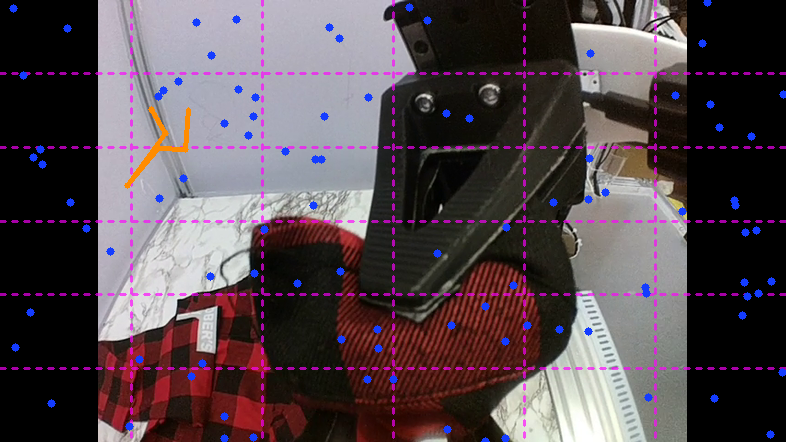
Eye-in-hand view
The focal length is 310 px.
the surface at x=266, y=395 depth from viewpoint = 31 cm
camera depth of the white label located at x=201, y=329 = 35 cm
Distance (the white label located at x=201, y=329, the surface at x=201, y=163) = 45 cm
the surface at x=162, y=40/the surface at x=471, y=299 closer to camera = The surface at x=471, y=299
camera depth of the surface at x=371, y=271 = 6 cm
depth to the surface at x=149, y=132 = 51 cm
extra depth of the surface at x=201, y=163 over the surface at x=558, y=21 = 57 cm
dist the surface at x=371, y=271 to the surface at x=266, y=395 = 35 cm
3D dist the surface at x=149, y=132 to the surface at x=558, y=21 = 76 cm
